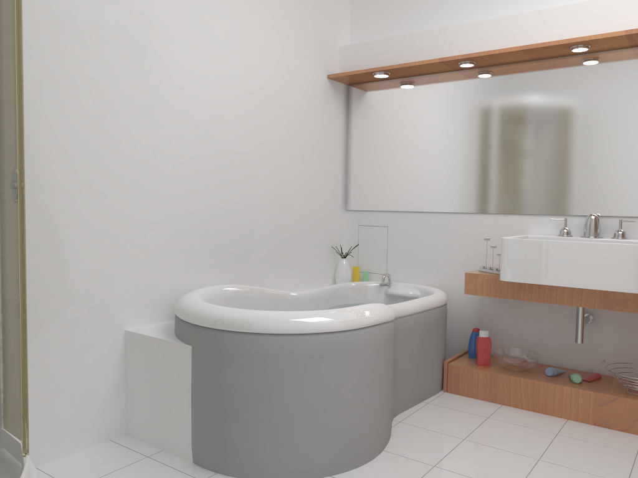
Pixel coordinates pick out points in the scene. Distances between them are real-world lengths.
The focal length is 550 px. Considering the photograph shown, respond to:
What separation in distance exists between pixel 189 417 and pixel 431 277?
190cm

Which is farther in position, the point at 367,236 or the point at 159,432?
the point at 367,236

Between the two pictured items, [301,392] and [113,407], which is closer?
[301,392]

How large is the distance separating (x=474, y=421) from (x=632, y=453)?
692mm

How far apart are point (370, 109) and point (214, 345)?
7.37 feet

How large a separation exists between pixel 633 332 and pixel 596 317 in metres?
0.19

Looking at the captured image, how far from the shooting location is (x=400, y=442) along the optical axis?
8.25 ft

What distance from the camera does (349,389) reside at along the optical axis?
2209mm

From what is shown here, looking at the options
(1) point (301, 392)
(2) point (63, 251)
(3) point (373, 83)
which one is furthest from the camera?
(3) point (373, 83)

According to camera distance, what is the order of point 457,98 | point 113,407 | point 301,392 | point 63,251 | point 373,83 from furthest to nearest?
point 373,83
point 457,98
point 113,407
point 63,251
point 301,392

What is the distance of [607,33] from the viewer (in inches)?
107

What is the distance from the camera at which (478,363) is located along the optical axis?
3167mm

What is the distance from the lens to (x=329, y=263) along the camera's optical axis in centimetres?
385

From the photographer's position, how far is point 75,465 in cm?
225

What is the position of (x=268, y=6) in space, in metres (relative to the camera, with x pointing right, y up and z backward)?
(-0.29, 1.35, -3.20)

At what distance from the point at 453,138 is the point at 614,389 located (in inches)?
66.5

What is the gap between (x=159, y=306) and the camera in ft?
8.79

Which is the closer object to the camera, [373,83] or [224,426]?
[224,426]

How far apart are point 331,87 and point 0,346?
2624 mm

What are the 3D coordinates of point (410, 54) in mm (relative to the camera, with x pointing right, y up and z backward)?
(581, 1167, -3491)

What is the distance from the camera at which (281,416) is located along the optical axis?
2125 mm

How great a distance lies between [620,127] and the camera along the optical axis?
9.64 ft

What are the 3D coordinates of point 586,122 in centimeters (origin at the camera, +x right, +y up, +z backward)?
(147, 64, -304)
